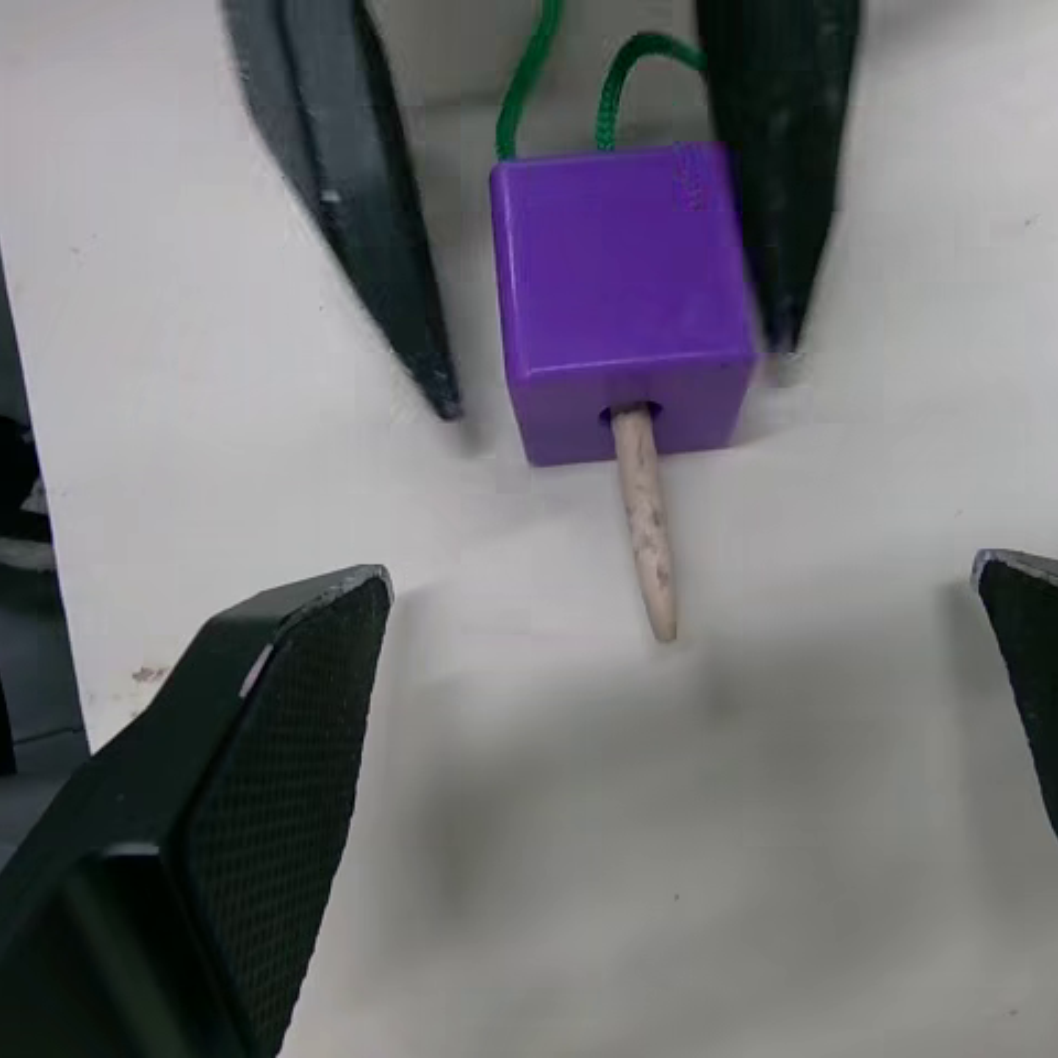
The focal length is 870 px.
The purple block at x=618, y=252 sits 9.7 centimetres from the camera.
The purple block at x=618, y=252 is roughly 2.8 centimetres across.
